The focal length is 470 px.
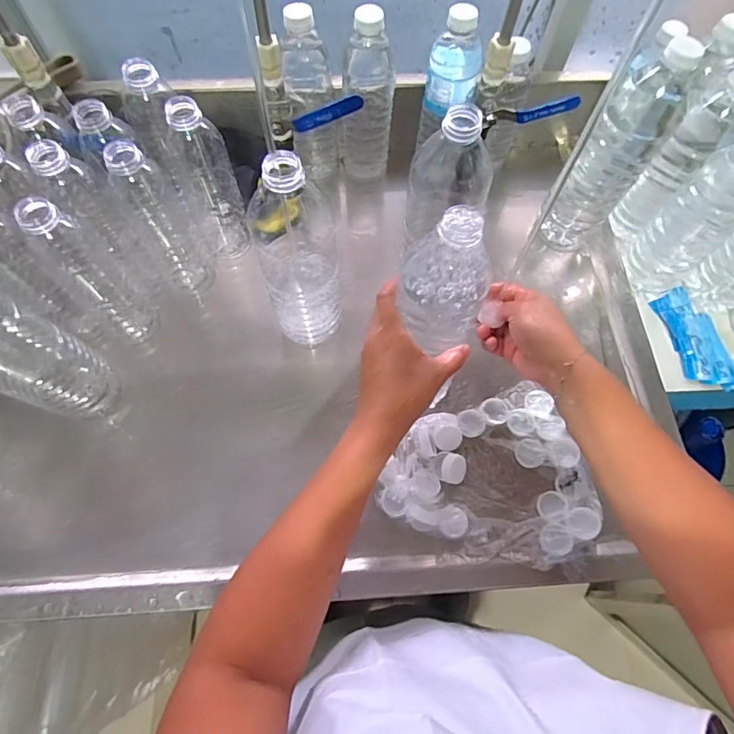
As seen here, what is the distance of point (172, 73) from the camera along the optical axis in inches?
26.20

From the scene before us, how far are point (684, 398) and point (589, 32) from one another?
0.509 m

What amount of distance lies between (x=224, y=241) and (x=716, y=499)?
0.580m

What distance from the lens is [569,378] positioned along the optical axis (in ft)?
1.319

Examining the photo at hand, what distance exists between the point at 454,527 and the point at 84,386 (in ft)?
1.461

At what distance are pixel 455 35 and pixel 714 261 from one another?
1.381 feet

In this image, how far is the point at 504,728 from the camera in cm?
24.3

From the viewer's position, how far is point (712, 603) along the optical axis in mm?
321

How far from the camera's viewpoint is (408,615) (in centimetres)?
116.2

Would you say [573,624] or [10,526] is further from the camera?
[573,624]

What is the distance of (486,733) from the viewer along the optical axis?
0.784 feet

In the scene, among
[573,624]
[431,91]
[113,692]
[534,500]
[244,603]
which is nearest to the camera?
[244,603]

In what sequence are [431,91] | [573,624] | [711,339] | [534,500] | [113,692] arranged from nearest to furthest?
[534,500] < [431,91] < [711,339] < [113,692] < [573,624]

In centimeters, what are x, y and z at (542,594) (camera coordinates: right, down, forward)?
(47.6, 61.8, 127.6)

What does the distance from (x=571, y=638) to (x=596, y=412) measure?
3.763 feet

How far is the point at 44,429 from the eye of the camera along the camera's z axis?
0.551 m

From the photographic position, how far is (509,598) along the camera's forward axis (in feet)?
4.194

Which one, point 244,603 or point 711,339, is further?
point 711,339

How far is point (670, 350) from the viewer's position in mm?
629

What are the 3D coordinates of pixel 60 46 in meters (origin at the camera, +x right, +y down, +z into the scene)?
(-0.415, -0.435, 0.638)

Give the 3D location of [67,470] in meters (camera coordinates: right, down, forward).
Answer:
(-0.354, 0.123, 0.556)

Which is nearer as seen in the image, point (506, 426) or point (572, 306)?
point (506, 426)

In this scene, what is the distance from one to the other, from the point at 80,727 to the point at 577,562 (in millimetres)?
792
